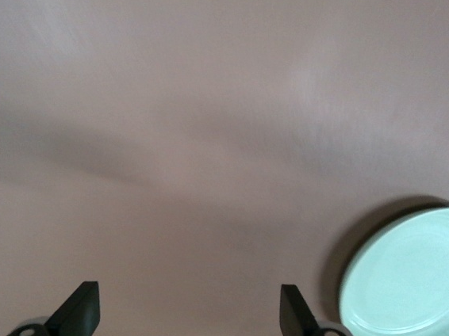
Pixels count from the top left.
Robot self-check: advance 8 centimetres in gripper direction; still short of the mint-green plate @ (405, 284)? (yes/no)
Yes
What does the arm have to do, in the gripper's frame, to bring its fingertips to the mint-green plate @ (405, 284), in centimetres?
Right: 24 centimetres, down: 7 centimetres, forward: 18 centimetres
